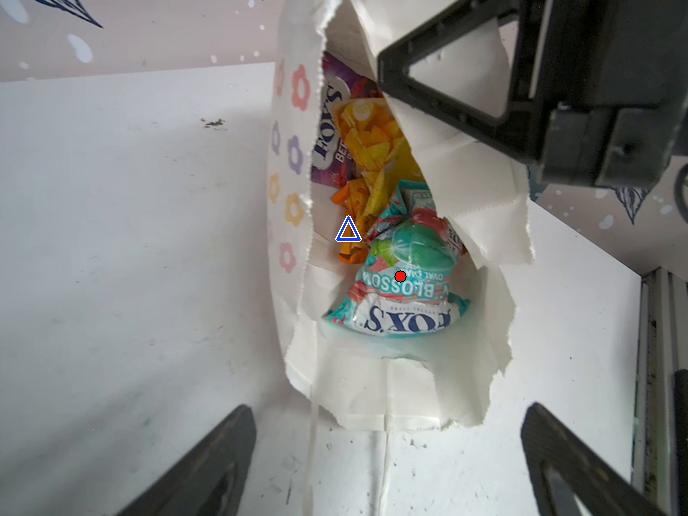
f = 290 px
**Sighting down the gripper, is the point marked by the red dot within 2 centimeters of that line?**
No

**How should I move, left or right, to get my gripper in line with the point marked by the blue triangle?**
Should be left.

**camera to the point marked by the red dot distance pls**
That's 22.5 centimeters.

